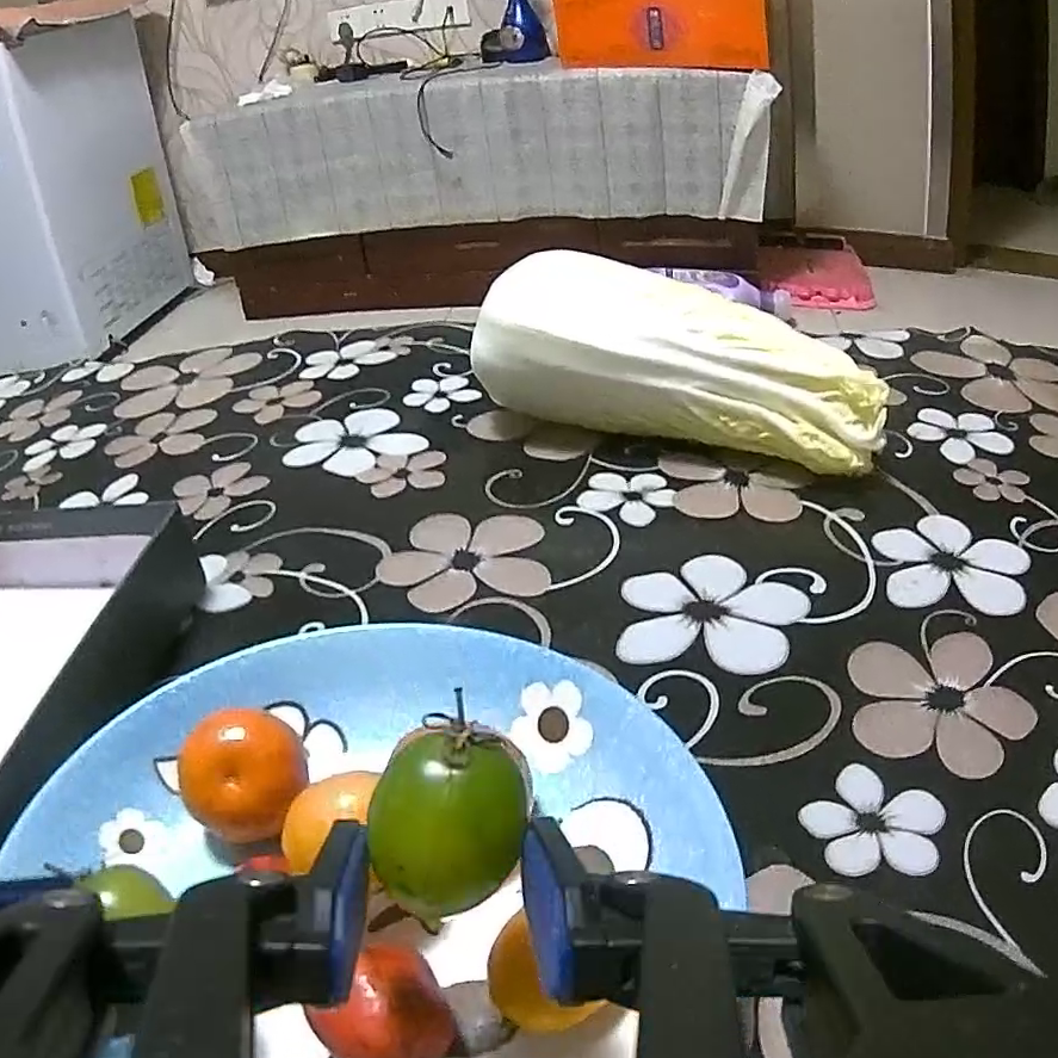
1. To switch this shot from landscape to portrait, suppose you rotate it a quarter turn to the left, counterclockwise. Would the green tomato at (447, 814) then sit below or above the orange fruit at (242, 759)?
Above
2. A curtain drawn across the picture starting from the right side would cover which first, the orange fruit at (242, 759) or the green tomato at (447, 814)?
The green tomato
